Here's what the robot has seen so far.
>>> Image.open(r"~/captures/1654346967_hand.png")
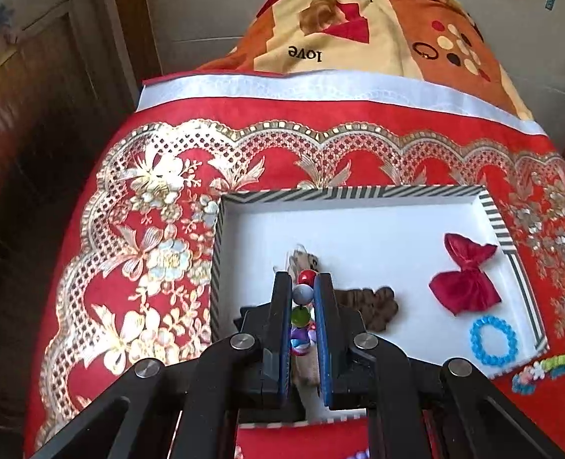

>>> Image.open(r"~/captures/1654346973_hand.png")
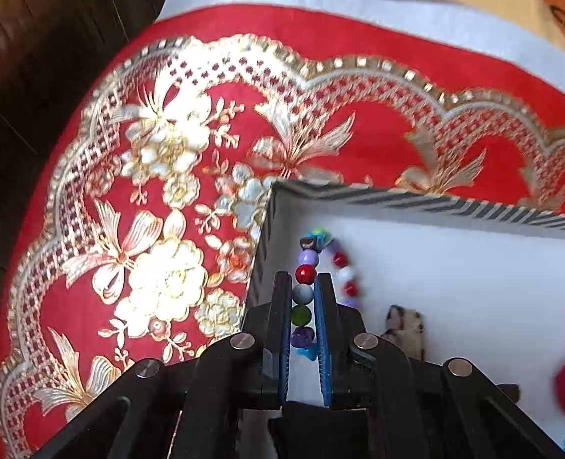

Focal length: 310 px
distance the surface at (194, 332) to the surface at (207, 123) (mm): 148
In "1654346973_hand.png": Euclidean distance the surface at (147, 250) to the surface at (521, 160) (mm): 292
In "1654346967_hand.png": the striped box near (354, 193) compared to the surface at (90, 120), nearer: striped box near (354, 193)
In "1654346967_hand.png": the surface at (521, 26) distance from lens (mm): 482
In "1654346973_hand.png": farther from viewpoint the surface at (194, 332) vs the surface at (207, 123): surface at (207, 123)
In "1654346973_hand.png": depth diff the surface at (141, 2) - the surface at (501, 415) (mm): 331
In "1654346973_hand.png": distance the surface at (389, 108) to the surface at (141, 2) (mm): 478
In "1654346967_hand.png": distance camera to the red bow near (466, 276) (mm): 283
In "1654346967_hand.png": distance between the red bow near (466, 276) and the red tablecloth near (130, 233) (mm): 381
